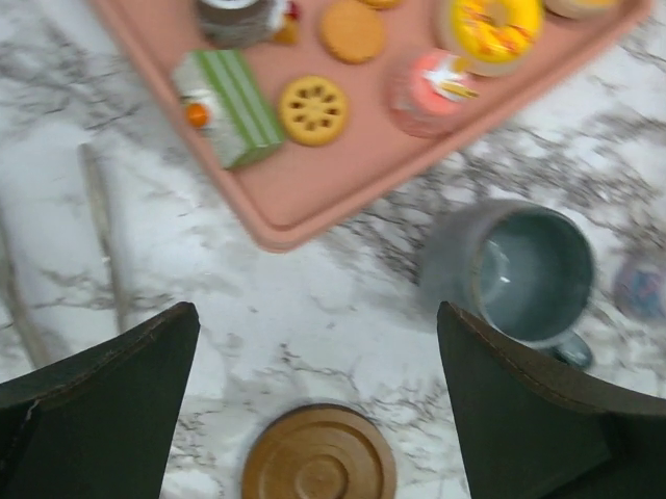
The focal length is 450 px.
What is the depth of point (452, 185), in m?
0.336
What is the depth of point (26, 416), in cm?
6.6
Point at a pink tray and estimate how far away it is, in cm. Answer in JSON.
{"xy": [292, 194], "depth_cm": 29.6}
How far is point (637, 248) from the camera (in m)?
0.364
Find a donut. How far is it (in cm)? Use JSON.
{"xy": [488, 28], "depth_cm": 28.7}
